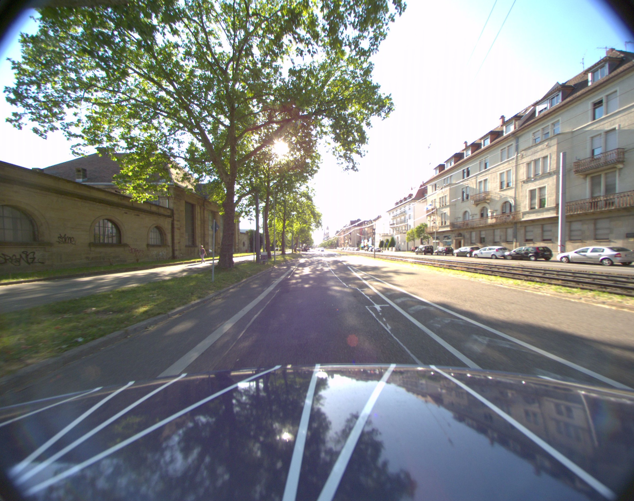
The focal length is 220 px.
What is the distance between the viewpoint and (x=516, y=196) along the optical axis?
2791 cm

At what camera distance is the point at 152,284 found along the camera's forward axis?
9882 millimetres

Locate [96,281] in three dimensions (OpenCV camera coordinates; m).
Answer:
(-10.27, 1.31, 10.33)

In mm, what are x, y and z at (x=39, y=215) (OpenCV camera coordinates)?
(-15053, -2003, 12021)

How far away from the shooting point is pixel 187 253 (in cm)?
2620

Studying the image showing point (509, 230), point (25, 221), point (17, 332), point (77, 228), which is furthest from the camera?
point (509, 230)

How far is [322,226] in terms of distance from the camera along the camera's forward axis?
241 feet

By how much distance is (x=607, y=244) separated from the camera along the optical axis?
19.6 metres

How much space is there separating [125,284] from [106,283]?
1.00 meters

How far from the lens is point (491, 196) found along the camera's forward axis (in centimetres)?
3202

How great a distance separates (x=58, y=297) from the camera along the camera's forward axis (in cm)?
715

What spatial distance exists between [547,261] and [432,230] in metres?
26.4

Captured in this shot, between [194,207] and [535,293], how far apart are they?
31.6 meters

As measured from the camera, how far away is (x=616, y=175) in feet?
62.0

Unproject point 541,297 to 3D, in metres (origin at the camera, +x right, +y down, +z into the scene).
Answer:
(6.34, 1.27, 6.33)

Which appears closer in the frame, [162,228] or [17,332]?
[17,332]

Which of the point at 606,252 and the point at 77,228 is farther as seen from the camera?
the point at 606,252

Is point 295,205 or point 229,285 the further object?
point 295,205

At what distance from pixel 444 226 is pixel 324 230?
37.5m

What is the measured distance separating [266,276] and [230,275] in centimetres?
265

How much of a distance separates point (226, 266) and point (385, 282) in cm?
948

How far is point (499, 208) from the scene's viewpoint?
101ft

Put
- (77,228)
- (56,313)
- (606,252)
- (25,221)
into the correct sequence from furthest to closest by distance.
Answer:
(606,252) > (77,228) > (25,221) > (56,313)
